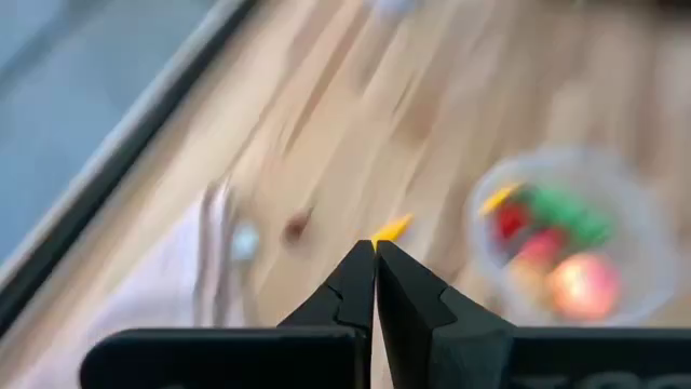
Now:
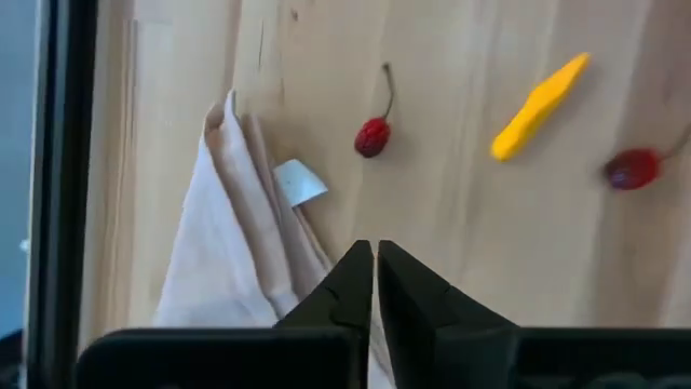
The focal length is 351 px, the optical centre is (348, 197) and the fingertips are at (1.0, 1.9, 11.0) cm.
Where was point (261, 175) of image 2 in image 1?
[225, 229]
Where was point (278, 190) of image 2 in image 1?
[230, 243]
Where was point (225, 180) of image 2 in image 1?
[202, 224]
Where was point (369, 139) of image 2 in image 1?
[295, 224]
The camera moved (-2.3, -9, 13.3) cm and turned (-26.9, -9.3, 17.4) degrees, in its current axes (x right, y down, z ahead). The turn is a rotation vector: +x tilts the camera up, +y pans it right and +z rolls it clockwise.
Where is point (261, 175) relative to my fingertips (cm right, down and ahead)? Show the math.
Match in image 1: (225, 229)
Lens distortion: small
Corrected for the turn = (225, 229) rotated by (26.9, 9.3, -17.4) degrees = (272, 90)
Parallax in y = 90 - 175 = -85 px
Pixels from centre = 90 - 197 = -107 px
Depth = (focal length · move down - pixels from centre · move ahead) / parallax = (351 · (-9) - (-107) · 13.3) / (-85) = (-3159 - (-1423.1)) / (-85) = -1735.9 / (-85) = 20.4 cm
Right of the camera = (x - centre x) · depth / focal length = (261 - 348) · 20.4 / 351 = -5.1 cm
Down from the camera = (y - centre y) · depth / focal length = (175 - 197) · 20.4 / 351 = -1.3 cm
From the fingertips = (right, down, depth) - fingertips = (-5.1, -1.3, 20.4) - (1.0, 1.9, 11.0) = (-6.1, -3.2, 9.4) cm
Between the fingers? no
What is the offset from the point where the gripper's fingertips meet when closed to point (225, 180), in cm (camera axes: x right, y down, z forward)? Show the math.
Match in image 1: (202, 224)
Lens distortion: small
Corrected for the turn = (202, 224) rotated by (26.9, 9.3, -17.4) degrees = (249, 93)
Parallax in y = 93 - 180 = -87 px
Pixels from centre = 93 - 197 = -104 px
Depth = (focal length · move down - pixels from centre · move ahead) / parallax = (351 · (-9) - (-104) · 13.3) / (-87) = (-3159 - (-1383.2)) / (-87) = -1775.8 / (-87) = 20.4 cm
Right of the camera = (x - centre x) · depth / focal length = (225 - 348) · 20.4 / 351 = -7.1 cm
Down from the camera = (y - centre y) · depth / focal length = (180 - 197) · 20.4 / 351 = -1.0 cm
From the fingertips = (right, down, depth) - fingertips = (-7.1, -1.0, 20.4) - (1.0, 1.9, 11.0) = (-8.1, -2.9, 9.4) cm
Between the fingers? no
